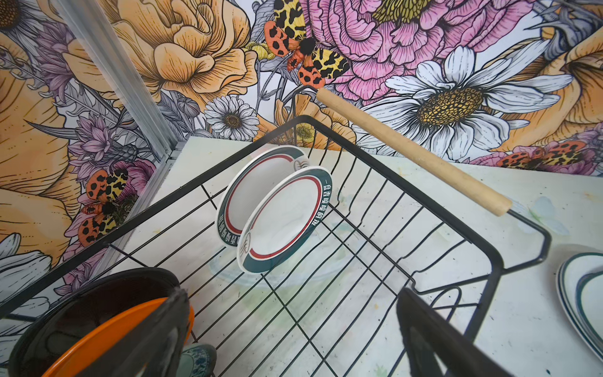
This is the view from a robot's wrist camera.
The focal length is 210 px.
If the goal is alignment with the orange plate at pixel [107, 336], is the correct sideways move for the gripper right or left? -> left
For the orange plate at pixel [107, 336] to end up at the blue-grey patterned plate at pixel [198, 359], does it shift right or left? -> right
